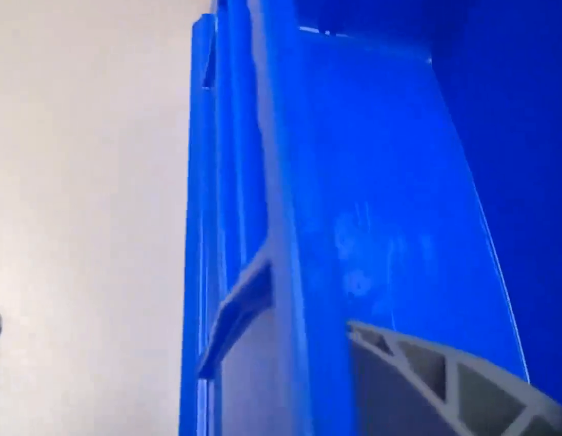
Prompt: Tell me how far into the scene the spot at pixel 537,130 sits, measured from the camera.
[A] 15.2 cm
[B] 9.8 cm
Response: A

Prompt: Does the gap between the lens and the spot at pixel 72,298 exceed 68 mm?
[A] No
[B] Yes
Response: B

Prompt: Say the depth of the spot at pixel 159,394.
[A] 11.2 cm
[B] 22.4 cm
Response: A

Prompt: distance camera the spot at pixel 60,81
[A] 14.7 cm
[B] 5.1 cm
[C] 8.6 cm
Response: A

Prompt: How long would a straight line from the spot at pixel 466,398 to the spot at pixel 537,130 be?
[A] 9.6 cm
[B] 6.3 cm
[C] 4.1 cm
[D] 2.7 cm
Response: A

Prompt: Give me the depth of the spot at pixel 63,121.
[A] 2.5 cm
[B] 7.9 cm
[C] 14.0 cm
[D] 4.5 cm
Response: C

